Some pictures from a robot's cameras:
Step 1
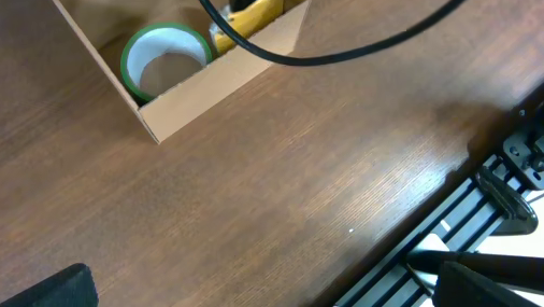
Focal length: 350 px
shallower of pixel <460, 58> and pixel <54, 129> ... Pixel <54, 129>
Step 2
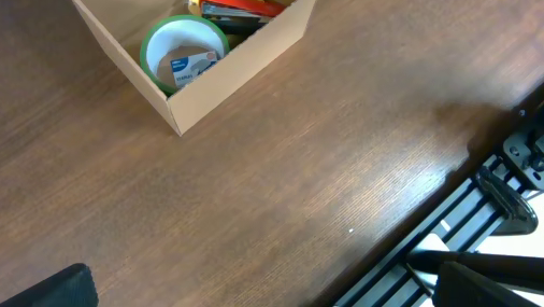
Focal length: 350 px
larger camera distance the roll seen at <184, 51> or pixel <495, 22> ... Pixel <495, 22>
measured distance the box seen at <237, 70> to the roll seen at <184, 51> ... 8.7 centimeters
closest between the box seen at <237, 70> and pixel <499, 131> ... The box seen at <237, 70>
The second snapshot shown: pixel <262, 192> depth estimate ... 37.8 centimeters
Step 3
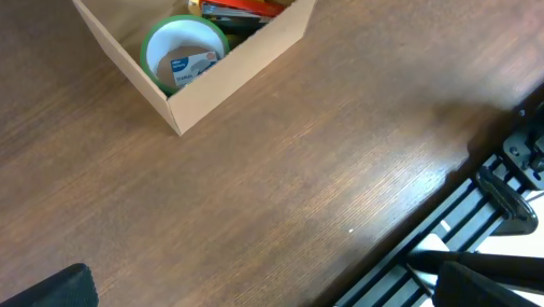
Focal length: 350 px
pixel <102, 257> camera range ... 34.3 centimeters
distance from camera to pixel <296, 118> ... 40.3 centimeters
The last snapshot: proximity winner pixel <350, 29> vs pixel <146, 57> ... Pixel <146, 57>
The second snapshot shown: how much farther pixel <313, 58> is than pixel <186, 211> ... 6.0 centimeters
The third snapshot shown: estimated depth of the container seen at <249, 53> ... 32.8 centimeters
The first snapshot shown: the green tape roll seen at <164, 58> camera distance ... 40.0 centimeters
